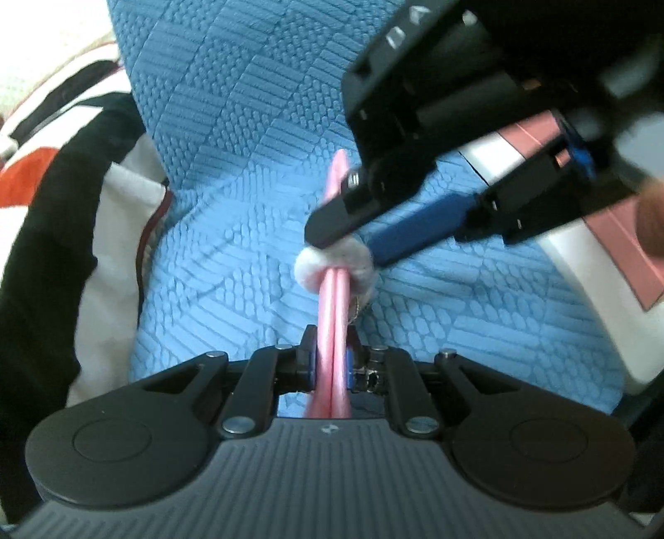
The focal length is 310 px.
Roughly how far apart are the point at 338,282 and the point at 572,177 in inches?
4.31

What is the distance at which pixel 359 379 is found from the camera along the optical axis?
3.98 inches

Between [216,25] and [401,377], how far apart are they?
367mm

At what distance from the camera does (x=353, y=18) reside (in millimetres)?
261

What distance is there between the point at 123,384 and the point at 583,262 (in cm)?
42.5

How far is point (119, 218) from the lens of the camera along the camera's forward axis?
0.894 ft

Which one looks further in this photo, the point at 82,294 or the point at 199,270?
the point at 199,270

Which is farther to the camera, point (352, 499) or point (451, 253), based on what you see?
point (451, 253)

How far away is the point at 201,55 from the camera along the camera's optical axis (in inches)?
10.44

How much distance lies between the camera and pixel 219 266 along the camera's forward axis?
0.275 meters

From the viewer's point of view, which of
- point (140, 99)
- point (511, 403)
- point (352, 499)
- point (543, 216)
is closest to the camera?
point (352, 499)

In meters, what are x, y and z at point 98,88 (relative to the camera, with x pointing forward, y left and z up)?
(0.356, 0.405, 0.305)

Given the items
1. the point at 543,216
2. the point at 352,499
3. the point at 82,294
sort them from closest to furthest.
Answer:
the point at 352,499 → the point at 543,216 → the point at 82,294

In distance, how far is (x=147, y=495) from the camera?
0.112 ft

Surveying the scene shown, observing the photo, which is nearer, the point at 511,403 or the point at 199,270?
the point at 511,403

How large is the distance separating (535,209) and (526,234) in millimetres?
14

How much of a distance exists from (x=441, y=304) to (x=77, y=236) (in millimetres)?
309

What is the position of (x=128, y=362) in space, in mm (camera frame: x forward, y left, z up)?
(222, 181, -87)

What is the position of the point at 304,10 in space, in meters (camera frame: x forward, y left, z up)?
(0.250, 0.029, 0.276)

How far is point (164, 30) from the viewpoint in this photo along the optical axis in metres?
0.230

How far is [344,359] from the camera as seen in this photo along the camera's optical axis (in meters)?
0.118

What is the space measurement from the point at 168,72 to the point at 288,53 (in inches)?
5.47

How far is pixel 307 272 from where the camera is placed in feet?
0.494
